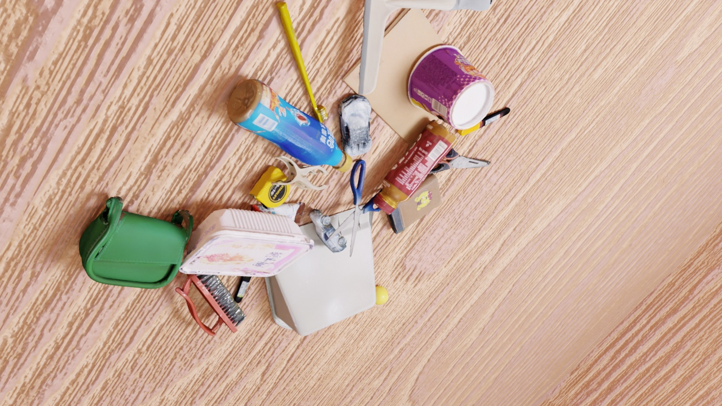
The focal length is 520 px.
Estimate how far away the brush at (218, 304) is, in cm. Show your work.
Edge pixels: (191, 274), (232, 331)
Physical size across the line of sight ~ 11.5 cm
Size in the image = sqrt((232 - 191)**2 + (331 - 274)**2) = 70 px
Depth = focal length * physical size / size in the image = 520 * 11.5 / 70 = 85.4 cm
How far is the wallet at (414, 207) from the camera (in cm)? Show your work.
Edge pixels: (392, 228), (439, 185)
Physical size across the line of sight ~ 12.3 cm
Size in the image = sqrt((439 - 392)**2 + (228 - 185)**2) = 64 px
Depth = focal length * physical size / size in the image = 520 * 12.3 / 64 = 99.9 cm
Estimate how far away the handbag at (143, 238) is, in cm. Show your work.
Edge pixels: (78, 242), (187, 242)
Physical size across the line of sight ~ 14.9 cm
Size in the image = 187 - 78 = 109 px
Depth = focal length * physical size / size in the image = 520 * 14.9 / 109 = 71.1 cm
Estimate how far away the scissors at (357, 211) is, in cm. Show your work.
Edge pixels: (361, 159), (335, 237)
Physical size across the line of sight ~ 14.2 cm
Size in the image = sqrt((361 - 335)**2 + (237 - 159)**2) = 82 px
Depth = focal length * physical size / size in the image = 520 * 14.2 / 82 = 90.0 cm
